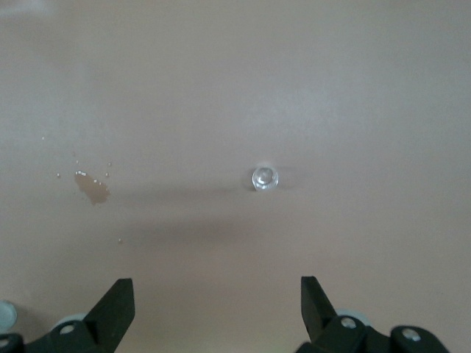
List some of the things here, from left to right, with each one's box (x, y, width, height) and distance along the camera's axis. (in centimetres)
brown liquid spill: [74, 171, 36, 34], 63.9 cm
small clear glass: [252, 166, 27, 24], 61.6 cm

